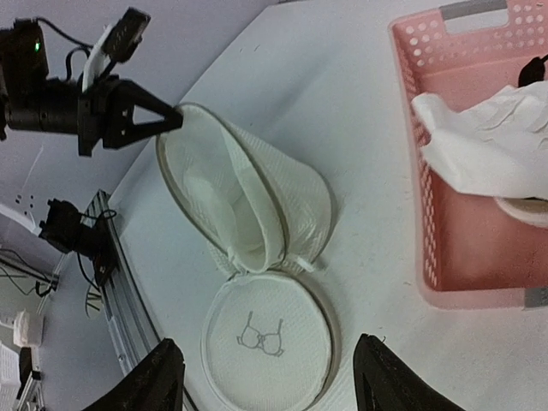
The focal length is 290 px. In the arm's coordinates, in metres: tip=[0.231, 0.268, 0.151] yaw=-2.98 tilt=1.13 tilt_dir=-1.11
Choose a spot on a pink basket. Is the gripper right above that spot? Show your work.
Pink basket: pixel (480, 259)
Where the gripper would land: (378, 360)
Error right in the picture ≈ 0.100 m
Error up in the picture ≈ 0.061 m
Picture right, in the arm's axes = (cos(yaw), sin(yaw)) = (cos(-2.98), sin(-2.98)) = (-0.987, -0.161)
Picture up, in the arm's axes = (-sin(yaw), cos(yaw)) = (0.161, -0.987)
Move = error right × picture right + error up × picture up = 0.100 × (-0.987, -0.161) + 0.061 × (0.161, -0.987) = (-0.089, -0.076) m
New position = tip + move = (0.231, 0.268) + (-0.089, -0.076) = (0.142, 0.192) m
Length of the move = √((-0.089)² + (-0.076)²) = 0.117 m
Lined up (within 0.02 m)? 0.117 ≥ 0.02, so no
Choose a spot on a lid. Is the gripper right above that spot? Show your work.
Lid: pixel (267, 344)
Where the gripper would land: (378, 360)
Error right in the picture ≈ -0.110 m
Error up in the picture ≈ 0.028 m
Picture right, in the arm's axes = (cos(yaw), sin(yaw)) = (cos(-2.98), sin(-2.98)) = (-0.987, -0.161)
Picture up, in the arm's axes = (-sin(yaw), cos(yaw)) = (0.161, -0.987)
Move = error right × picture right + error up × picture up = -0.110 × (-0.987, -0.161) + 0.028 × (0.161, -0.987) = (0.113, -0.010) m
New position = tip + move = (0.231, 0.268) + (0.113, -0.010) = (0.344, 0.258) m
Length of the move = √(0.113² + (-0.010)²) = 0.113 m
Lined up (within 0.02 m)? 0.113 ≥ 0.02, so no
